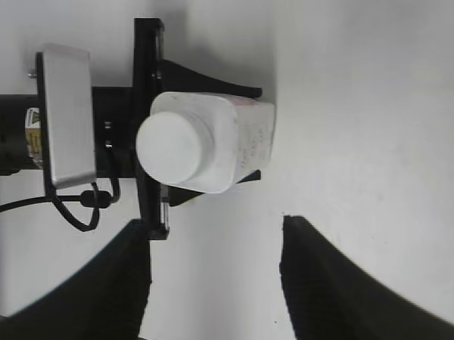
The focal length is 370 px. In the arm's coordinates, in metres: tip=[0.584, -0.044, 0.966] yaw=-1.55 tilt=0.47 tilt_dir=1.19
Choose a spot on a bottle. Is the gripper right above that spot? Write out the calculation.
Bottle: pixel (201, 141)
Where the gripper would land: (315, 145)
Offset right in the picture ≈ -0.038 m
Offset up in the picture ≈ 0.021 m
Picture right, in the arm's axes = (cos(yaw), sin(yaw)) = (cos(-1.55), sin(-1.55)) = (0.021, -1.000)
Picture up, in the arm's axes = (-sin(yaw), cos(yaw)) = (1.000, 0.021)
Move = offset right * picture right + offset up * picture up = -0.038 * (0.021, -1.000) + 0.021 * (1.000, 0.021) = (0.020, 0.038) m
New position = tip + move = (0.584, -0.044) + (0.020, 0.038) = (0.604, -0.006) m
Distance to move = sqrt(0.020^2 + 0.038^2) = 0.043 m
Lined up (within 0.02 m)? 0.043 >= 0.02, so no
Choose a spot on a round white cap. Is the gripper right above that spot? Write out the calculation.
Round white cap: pixel (171, 147)
Where the gripper would land: (315, 145)
Offset right in the picture ≈ -0.055 m
Offset up in the picture ≈ 0.017 m
Picture right, in the arm's axes = (cos(yaw), sin(yaw)) = (cos(-1.55), sin(-1.55)) = (0.021, -1.000)
Picture up, in the arm's axes = (-sin(yaw), cos(yaw)) = (1.000, 0.021)
Move = offset right * picture right + offset up * picture up = -0.055 * (0.021, -1.000) + 0.017 * (1.000, 0.021) = (0.016, 0.055) m
New position = tip + move = (0.584, -0.044) + (0.016, 0.055) = (0.600, 0.011) m
Distance to move = sqrt(0.016^2 + 0.055^2) = 0.057 m
Lined up (within 0.02 m)? 0.057 >= 0.02, so no
